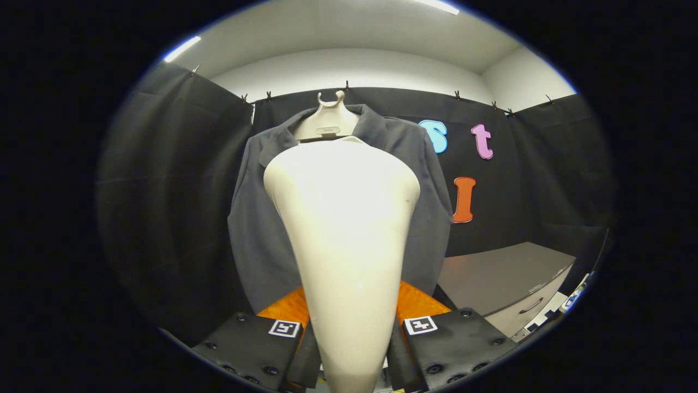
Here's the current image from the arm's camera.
Input: Am I right that the spot at pixel (372, 221) is closer to the camera than the spot at pixel (455, 237), or not?
Output: Yes.
Input: What distance separates the dark grey jacket from the camera, in millimetres? Leave out the unit.
Output: 299
Input: Say the depth of the cream garment steamer. Use millimetres. Leave out the unit.
Output: 84
